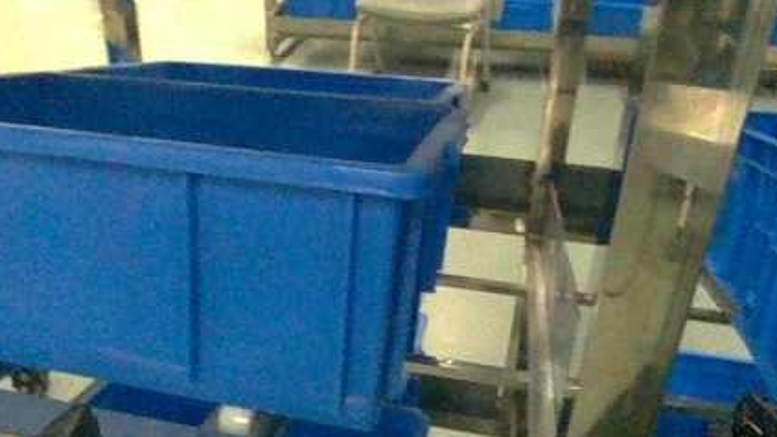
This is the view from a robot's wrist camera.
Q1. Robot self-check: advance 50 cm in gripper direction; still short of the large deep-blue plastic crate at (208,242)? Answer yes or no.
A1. no

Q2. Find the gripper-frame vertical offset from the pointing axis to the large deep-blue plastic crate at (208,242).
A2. It's 5.9 in down in the gripper's frame.

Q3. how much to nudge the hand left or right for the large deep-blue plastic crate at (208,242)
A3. From here, 3.7 in left.

